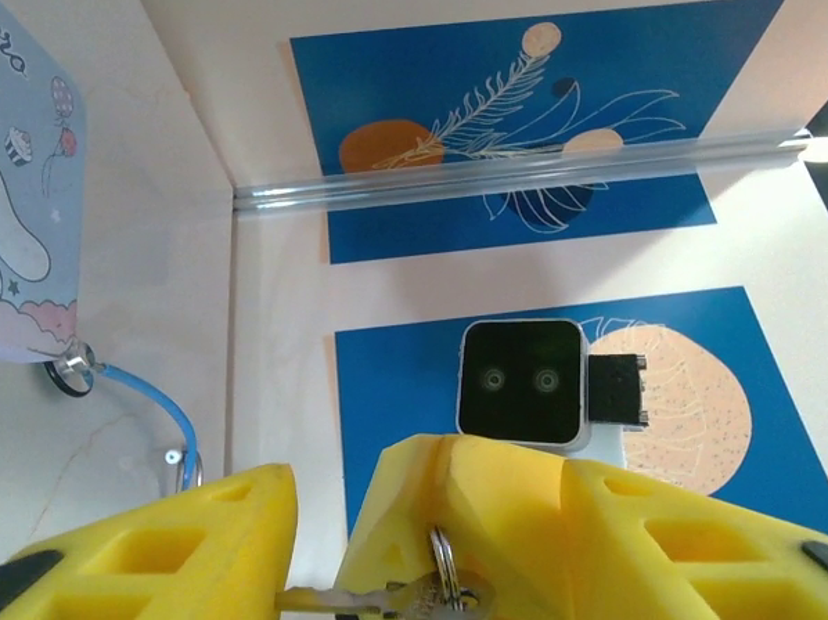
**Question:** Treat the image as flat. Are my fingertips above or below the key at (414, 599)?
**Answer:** Above

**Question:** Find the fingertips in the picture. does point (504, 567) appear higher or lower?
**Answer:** Lower

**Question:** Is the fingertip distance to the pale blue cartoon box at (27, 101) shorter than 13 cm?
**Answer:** No

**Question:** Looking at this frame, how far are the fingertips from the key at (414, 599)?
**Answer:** 18 mm

